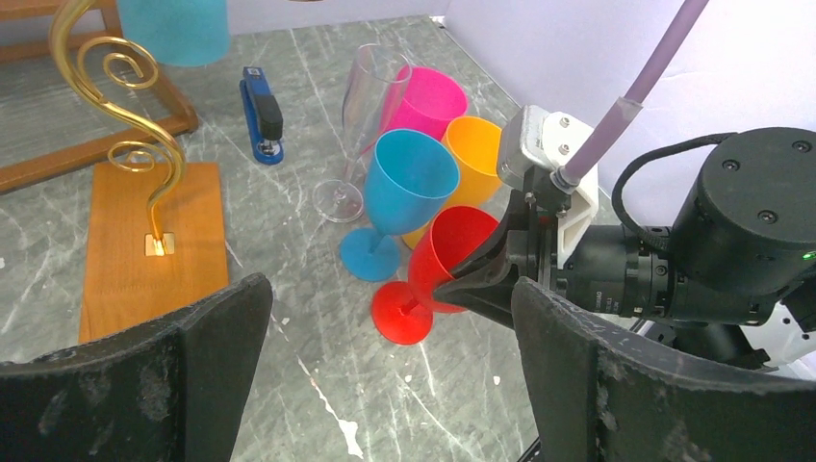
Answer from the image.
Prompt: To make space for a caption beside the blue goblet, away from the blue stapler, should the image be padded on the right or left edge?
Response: right

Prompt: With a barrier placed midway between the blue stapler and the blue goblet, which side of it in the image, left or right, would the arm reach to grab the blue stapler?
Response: left

